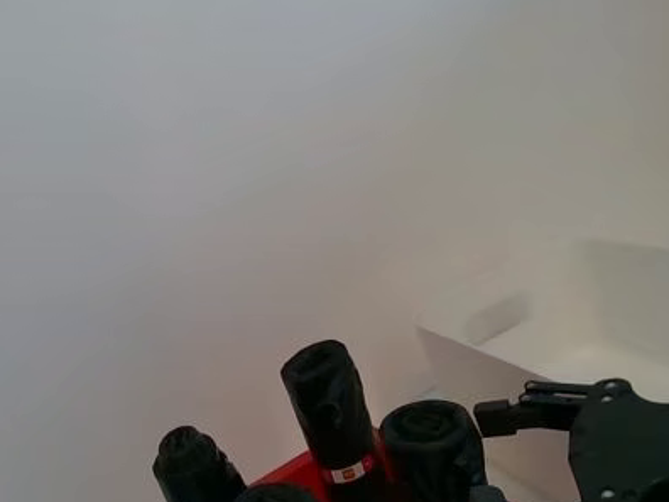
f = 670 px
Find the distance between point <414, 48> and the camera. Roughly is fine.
60 centimeters
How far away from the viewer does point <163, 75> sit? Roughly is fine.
48 centimeters
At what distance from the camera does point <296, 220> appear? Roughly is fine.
55 centimeters
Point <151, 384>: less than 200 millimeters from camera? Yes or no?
no
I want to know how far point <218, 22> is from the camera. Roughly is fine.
50 centimeters
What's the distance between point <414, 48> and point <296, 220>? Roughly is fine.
19 centimeters
